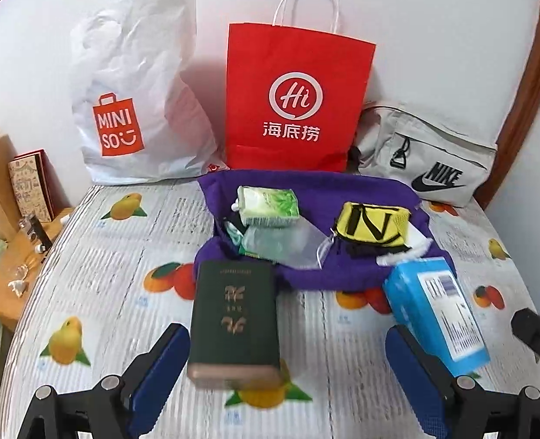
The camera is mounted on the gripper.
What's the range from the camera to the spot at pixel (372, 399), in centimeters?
21.9 centimeters
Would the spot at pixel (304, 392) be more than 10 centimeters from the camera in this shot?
Yep
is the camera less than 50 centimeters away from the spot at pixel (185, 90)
Yep
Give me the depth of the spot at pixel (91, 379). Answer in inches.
7.9 inches
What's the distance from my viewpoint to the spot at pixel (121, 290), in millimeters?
291 millimeters
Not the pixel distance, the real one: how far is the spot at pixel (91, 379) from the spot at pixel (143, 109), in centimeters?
34.6 centimeters
